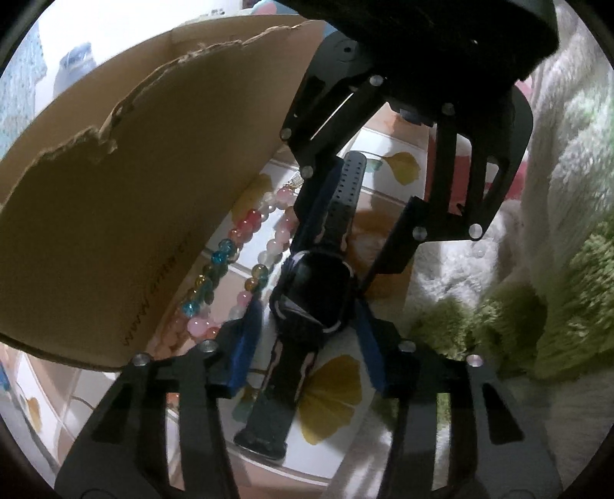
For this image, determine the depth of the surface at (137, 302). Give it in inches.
4.0
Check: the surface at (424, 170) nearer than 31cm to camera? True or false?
True
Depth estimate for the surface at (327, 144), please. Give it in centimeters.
11.0
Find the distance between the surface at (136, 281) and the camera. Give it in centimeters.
9.8
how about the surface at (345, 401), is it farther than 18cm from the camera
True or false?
False
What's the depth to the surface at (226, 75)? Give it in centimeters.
9.9
